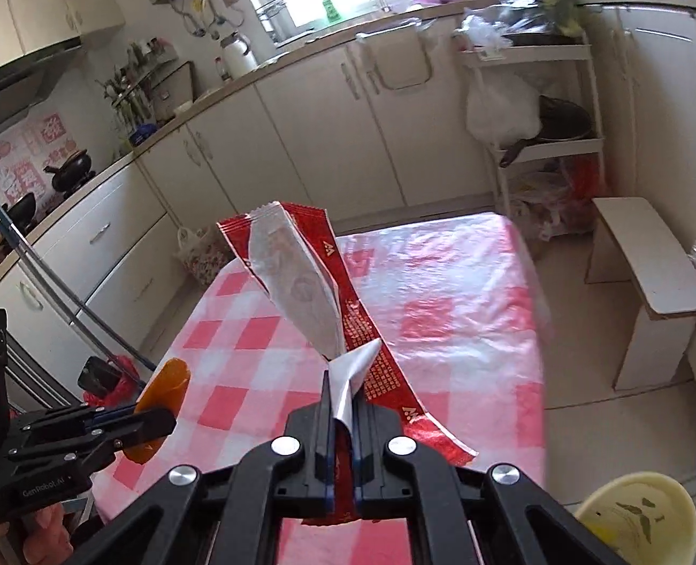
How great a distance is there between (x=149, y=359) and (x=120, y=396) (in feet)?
1.781

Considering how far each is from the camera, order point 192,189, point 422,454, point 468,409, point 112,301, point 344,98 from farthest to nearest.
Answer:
1. point 192,189
2. point 112,301
3. point 344,98
4. point 468,409
5. point 422,454

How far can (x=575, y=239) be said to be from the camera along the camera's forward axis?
2.872 feet

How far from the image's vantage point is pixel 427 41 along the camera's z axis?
2.432ft

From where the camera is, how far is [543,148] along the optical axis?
71.3 centimetres

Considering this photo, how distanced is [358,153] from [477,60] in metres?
0.590

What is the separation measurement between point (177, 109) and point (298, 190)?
0.776m

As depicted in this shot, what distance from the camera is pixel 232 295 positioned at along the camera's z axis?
0.511 meters

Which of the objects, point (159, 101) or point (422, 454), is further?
point (159, 101)

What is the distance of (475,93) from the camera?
2.401 ft

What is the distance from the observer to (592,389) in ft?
1.775

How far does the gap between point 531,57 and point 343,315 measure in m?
0.838

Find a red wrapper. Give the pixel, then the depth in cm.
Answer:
(291,270), 13.1 cm

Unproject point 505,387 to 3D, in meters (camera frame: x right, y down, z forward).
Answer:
(0.129, 0.084, 0.237)

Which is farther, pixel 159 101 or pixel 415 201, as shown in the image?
pixel 159 101

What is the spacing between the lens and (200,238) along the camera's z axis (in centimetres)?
136.6

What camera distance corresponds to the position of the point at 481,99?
0.711 m

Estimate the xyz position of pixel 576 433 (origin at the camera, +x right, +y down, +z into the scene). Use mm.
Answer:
(464, 296, 493)
